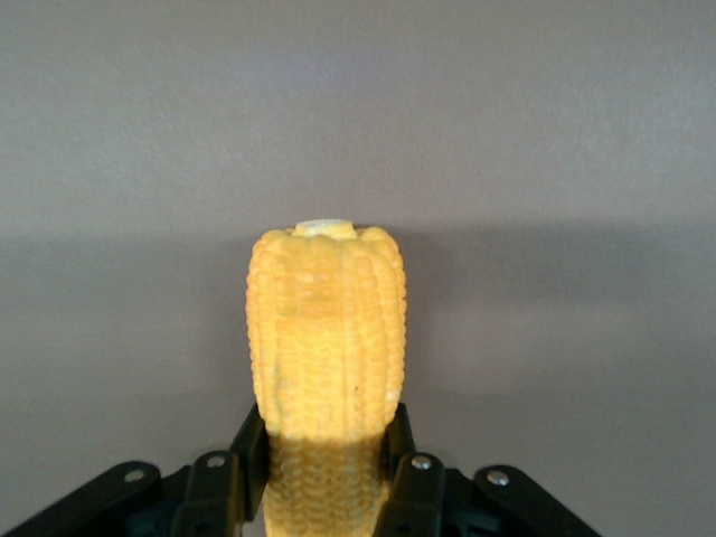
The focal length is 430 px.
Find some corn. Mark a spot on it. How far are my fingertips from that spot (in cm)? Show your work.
Where the fingertips would meet: pixel (332, 427), depth ≈ 16.4 cm
Corn: pixel (327, 280), depth ≈ 12.0 cm
Ahead = object depth - fingertip depth = 12.0 - 16.4 = -4.4 cm
Right of the fingertips ≈ 0.1 cm
Down from the fingertips ≈ -5.7 cm
Distance = √(ahead² + right² + down²) = √((-4.4)² + 0.1² + (-5.7)²) = 7.2 cm
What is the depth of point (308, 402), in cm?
12.5
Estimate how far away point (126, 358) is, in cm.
17.4
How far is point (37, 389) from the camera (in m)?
0.18
